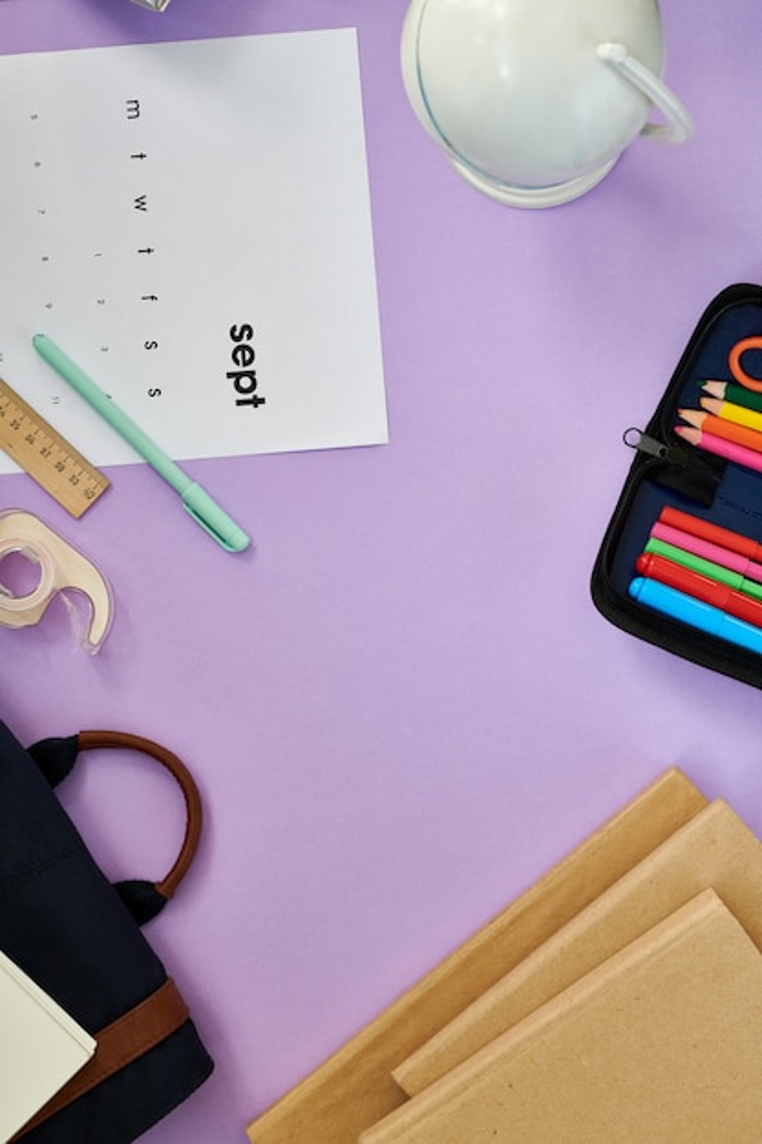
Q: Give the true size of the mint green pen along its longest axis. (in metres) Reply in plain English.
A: around 0.146 meters
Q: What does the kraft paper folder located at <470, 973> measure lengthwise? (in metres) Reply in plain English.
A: Looks like 0.278 meters.
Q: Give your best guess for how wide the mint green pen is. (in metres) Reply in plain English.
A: Roughly 0.009 meters.
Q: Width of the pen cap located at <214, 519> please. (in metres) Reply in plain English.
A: 0.013 meters
